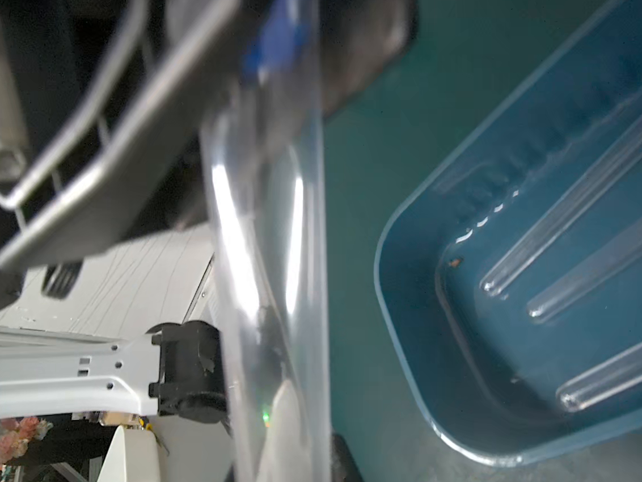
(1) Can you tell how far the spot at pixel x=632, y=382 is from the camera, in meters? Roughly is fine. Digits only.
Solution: 0.22
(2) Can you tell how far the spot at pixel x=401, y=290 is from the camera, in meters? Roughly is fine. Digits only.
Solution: 0.29
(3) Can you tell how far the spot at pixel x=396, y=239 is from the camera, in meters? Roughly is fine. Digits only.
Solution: 0.29
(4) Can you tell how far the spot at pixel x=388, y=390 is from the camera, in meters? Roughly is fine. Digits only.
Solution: 0.34
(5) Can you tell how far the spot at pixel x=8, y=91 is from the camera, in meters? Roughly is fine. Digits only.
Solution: 0.06
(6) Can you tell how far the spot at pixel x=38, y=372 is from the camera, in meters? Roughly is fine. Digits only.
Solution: 0.30
